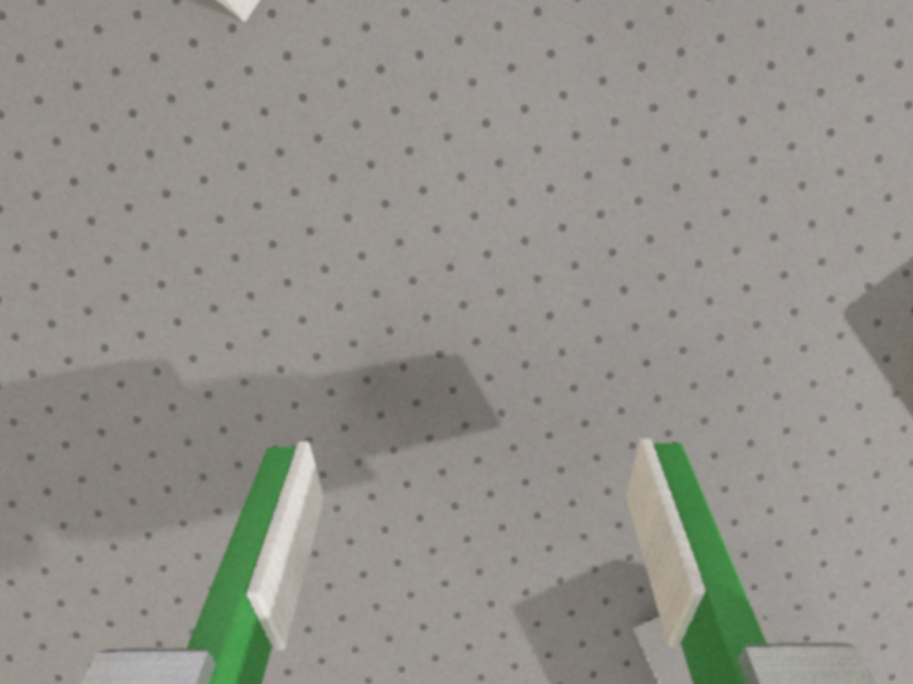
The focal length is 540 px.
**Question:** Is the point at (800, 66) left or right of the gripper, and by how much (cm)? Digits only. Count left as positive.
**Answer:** -9.4

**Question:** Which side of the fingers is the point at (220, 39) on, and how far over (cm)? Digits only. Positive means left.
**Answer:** +7.1

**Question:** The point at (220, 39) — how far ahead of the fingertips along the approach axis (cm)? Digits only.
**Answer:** 8.7

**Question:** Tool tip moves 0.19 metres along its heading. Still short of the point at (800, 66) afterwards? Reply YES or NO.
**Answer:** NO

